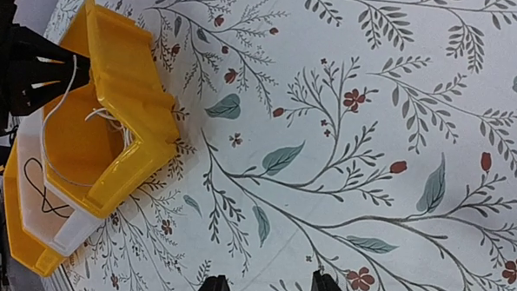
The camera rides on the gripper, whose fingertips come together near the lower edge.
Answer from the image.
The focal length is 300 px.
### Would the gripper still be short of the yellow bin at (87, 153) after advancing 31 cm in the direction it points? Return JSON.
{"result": false}

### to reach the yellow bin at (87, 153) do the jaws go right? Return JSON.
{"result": false}

